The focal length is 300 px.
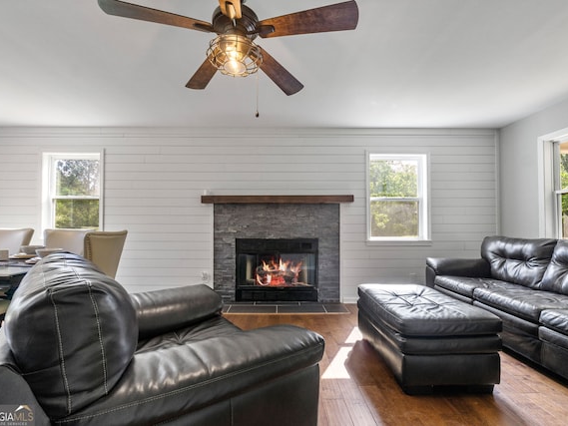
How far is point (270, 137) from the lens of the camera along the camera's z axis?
167 inches

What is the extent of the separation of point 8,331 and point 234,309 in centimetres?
318

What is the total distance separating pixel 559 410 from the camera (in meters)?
1.71

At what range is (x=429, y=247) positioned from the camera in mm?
4194

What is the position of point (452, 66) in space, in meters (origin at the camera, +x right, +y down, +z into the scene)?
(1.45, -1.26, 2.54)

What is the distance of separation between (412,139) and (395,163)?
399 millimetres

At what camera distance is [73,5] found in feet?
6.20

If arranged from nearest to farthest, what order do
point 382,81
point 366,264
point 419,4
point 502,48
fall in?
point 419,4
point 502,48
point 382,81
point 366,264

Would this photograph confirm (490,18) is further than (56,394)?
Yes

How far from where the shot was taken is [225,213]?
13.8ft

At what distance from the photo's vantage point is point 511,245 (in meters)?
3.27

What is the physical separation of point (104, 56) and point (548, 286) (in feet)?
14.3

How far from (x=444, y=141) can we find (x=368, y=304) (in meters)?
2.98

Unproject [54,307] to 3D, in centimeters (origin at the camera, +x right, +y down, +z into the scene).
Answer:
(-57, 23, 75)

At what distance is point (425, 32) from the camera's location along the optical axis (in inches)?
83.0

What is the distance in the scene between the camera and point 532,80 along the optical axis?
278 cm

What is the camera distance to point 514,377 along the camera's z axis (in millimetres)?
2093

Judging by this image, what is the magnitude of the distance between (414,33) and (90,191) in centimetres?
442

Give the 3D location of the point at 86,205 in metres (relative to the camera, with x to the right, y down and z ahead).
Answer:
(-2.80, -0.11, 4.32)

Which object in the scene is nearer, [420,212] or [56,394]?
[56,394]

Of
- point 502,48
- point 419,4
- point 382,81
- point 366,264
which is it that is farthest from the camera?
point 366,264

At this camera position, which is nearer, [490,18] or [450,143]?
[490,18]

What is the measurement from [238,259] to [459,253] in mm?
3136
